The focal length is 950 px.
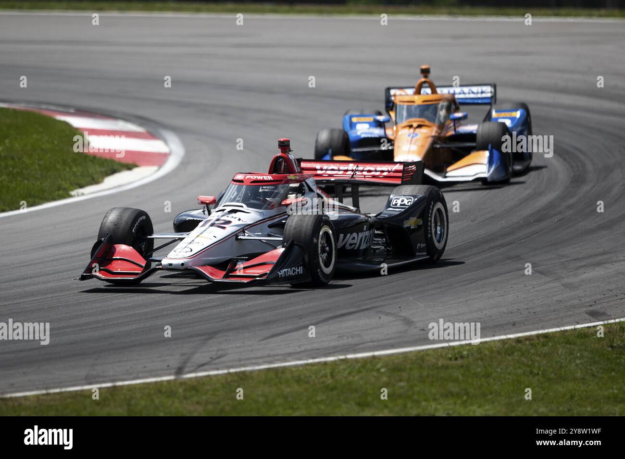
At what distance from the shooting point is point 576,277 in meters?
11.6

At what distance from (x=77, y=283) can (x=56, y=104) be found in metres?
15.3

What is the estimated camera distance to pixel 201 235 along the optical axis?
1116 centimetres

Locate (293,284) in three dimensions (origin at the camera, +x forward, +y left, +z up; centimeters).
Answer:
(1130, 22, -66)

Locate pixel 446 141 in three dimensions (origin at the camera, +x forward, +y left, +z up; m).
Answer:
(18.88, -2.66, 1.74)

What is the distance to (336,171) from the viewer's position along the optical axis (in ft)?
44.8

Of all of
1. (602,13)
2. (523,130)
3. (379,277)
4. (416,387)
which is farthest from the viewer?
(602,13)

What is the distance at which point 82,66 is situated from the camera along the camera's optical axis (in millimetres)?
31359

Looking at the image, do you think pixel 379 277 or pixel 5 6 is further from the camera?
pixel 5 6

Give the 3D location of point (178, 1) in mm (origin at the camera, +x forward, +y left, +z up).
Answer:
(47719, 6720, 11408)

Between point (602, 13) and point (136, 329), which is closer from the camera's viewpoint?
point (136, 329)

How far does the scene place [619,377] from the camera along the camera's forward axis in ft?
26.6

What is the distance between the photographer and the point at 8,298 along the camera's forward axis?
11094 mm

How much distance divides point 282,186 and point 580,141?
443 inches

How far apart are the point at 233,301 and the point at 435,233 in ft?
11.1

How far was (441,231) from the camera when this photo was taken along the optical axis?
12.9m

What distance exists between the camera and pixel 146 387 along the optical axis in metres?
7.89

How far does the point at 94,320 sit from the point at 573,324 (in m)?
4.96

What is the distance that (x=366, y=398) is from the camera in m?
7.56

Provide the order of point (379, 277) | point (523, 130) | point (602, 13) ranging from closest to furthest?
point (379, 277)
point (523, 130)
point (602, 13)

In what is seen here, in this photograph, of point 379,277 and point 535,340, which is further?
point 379,277

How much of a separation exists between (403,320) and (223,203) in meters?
3.08
